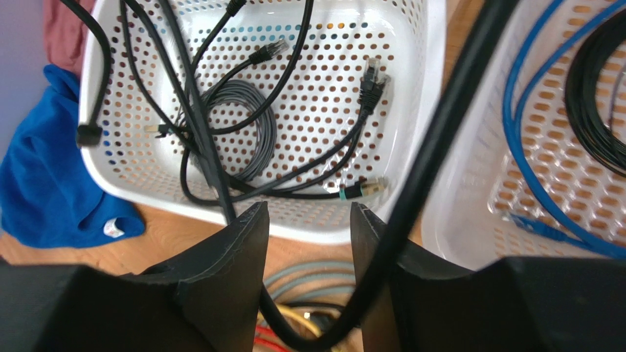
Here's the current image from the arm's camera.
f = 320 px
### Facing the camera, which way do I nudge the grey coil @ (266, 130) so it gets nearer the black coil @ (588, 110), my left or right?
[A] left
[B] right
A

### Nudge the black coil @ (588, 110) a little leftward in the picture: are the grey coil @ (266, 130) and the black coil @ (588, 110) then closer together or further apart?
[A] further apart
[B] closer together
B

